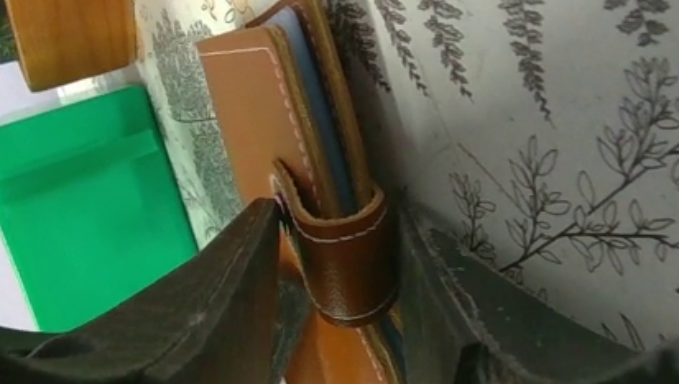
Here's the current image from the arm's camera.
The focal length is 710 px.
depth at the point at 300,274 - 185mm
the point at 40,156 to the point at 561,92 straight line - 260mm
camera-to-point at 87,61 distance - 309mm
